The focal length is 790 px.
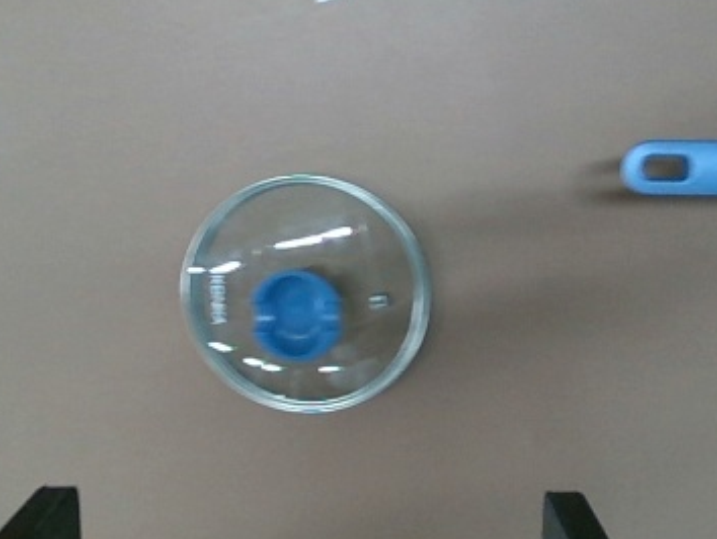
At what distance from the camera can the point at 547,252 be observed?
1.745ft

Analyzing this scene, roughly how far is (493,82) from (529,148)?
0.05m

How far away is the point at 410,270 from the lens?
0.54m

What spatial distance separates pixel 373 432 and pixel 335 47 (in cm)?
27.3

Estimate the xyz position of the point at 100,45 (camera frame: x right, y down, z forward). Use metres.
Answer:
(-0.174, -0.151, 0.518)

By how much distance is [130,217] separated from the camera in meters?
0.55

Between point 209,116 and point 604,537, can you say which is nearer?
point 604,537

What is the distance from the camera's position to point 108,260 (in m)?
0.56

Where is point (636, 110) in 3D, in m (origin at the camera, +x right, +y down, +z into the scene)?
(0.181, -0.104, 0.502)

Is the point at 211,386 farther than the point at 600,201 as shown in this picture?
Yes

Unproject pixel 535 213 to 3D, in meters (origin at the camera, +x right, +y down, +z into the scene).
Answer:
(0.119, -0.038, 0.525)

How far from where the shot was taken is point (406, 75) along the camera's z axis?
1.665ft

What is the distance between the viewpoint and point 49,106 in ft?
1.75

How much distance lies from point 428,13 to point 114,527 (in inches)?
17.57

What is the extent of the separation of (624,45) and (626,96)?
0.03m

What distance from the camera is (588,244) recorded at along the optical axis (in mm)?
528

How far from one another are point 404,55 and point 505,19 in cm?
6.9

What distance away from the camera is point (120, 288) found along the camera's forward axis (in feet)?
1.85

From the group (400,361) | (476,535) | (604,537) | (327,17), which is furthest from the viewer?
(476,535)

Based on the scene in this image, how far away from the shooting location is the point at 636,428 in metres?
0.56

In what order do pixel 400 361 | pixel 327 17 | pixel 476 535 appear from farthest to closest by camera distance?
pixel 476 535 → pixel 400 361 → pixel 327 17

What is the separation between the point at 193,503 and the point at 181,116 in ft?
0.95
